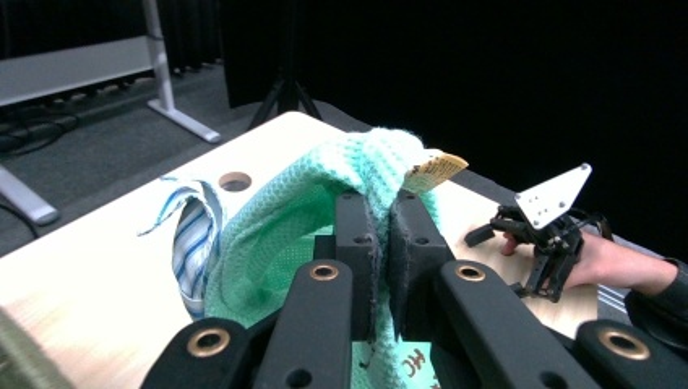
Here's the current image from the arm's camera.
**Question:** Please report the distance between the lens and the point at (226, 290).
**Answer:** The distance between the camera and the point at (226, 290) comes out to 0.153 m.

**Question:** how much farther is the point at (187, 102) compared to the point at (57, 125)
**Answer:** From the camera, the point at (187, 102) is more distant than the point at (57, 125) by 0.353 m.

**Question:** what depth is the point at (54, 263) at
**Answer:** By my estimate, the point at (54, 263) is 0.384 m from the camera.

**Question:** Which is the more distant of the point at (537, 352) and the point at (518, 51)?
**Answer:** Between the point at (537, 352) and the point at (518, 51), the one lying at greater depth is the point at (518, 51).

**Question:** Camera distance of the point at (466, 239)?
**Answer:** The camera is separated from the point at (466, 239) by 0.500 m.

